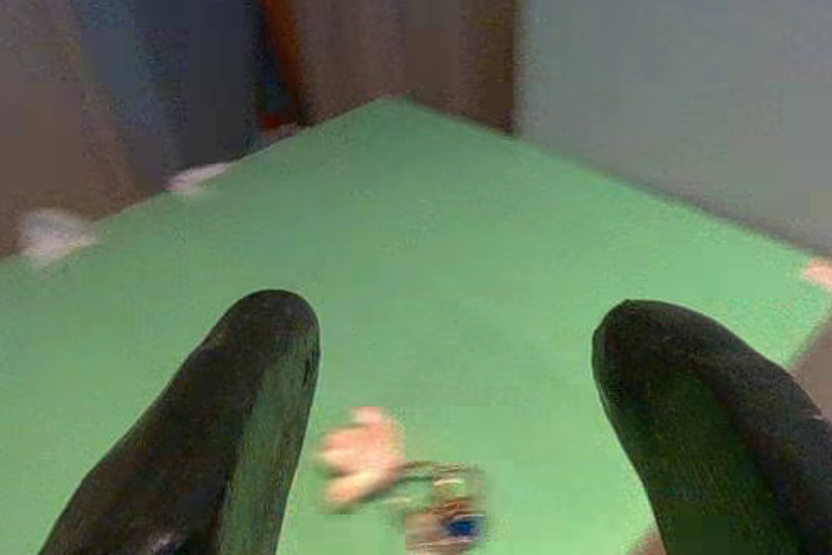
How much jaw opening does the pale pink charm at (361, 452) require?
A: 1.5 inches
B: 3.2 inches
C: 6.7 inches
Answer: A
